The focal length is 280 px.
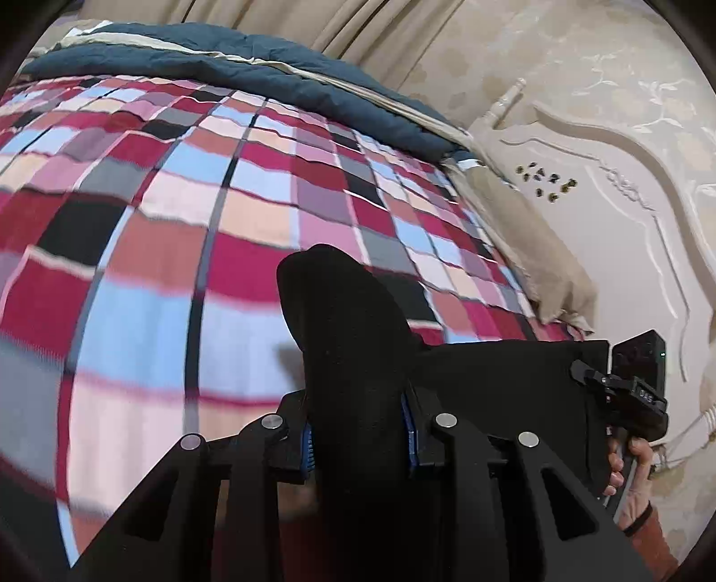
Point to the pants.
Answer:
(349, 340)

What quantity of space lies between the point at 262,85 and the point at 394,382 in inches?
22.69

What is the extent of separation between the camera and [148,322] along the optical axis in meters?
0.113

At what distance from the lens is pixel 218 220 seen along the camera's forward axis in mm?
185

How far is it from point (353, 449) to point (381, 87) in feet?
2.473

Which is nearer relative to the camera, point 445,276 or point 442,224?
point 445,276

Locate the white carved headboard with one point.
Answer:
(628,210)

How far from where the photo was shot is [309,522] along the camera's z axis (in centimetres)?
9.5

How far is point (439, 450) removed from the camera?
0.218 ft

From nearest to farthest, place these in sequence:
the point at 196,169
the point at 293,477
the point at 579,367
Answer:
the point at 293,477 < the point at 579,367 < the point at 196,169

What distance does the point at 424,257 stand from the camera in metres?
0.330

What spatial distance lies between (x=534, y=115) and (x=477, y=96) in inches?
13.66

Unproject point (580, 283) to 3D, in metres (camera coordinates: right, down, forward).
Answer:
(0.518, -0.023, 0.490)

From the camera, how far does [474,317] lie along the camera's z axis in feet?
1.016

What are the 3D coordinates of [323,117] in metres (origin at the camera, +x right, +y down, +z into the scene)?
(-0.075, -0.380, 0.515)

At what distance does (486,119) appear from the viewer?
1.053 m

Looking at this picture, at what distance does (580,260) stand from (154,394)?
3.219ft

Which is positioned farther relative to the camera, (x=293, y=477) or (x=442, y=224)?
(x=442, y=224)

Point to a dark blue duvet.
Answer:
[232,57]

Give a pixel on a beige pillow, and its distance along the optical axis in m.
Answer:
(538,251), 0.468 m

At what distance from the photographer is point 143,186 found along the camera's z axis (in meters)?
0.158
